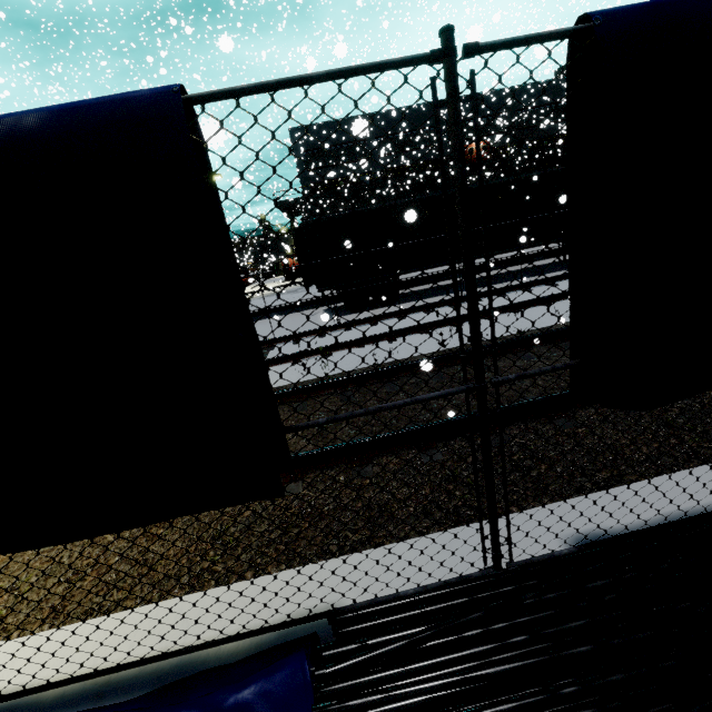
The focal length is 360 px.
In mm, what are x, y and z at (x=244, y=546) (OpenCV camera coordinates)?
(-1005, 1715, 3199)

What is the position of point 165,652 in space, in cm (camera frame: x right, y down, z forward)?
(-126, 195, 234)

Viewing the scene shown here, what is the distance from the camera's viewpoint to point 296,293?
25031 millimetres

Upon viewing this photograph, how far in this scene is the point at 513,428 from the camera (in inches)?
156

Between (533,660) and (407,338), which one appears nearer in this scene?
(533,660)

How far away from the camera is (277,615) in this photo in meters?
2.58

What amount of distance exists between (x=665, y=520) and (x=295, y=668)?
105 inches

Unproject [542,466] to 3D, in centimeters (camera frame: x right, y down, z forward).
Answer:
(179, 106, 342)

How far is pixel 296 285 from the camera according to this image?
31.1m

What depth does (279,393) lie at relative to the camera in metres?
5.86

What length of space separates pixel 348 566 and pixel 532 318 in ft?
22.6

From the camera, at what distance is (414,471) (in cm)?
364

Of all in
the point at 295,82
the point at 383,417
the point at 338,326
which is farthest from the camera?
the point at 338,326

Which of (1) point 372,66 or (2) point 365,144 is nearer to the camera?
(1) point 372,66

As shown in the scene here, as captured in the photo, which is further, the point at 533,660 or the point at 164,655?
the point at 164,655

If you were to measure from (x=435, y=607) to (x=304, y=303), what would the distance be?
653 inches

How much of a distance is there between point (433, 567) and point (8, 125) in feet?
11.3

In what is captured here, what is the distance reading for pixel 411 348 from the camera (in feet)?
24.8

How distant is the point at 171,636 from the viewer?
2.59 metres

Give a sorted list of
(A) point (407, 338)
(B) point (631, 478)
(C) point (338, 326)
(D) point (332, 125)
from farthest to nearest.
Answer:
1. (D) point (332, 125)
2. (C) point (338, 326)
3. (A) point (407, 338)
4. (B) point (631, 478)

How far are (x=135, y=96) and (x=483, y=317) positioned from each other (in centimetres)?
799

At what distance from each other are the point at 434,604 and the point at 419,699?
56 cm

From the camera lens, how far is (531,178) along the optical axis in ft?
45.2
